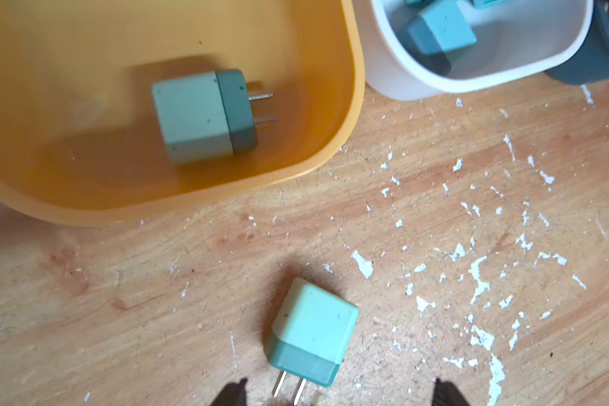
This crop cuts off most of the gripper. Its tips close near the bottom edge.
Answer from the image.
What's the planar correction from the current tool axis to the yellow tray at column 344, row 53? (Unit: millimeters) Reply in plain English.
Aligning the claw with the yellow tray at column 344, row 53 in the gripper's own frame takes 5 millimeters right and 67 millimeters up.
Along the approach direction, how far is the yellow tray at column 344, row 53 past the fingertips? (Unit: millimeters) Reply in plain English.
The approach-axis offset between the TCP and the yellow tray at column 344, row 53 is 126 millimeters.
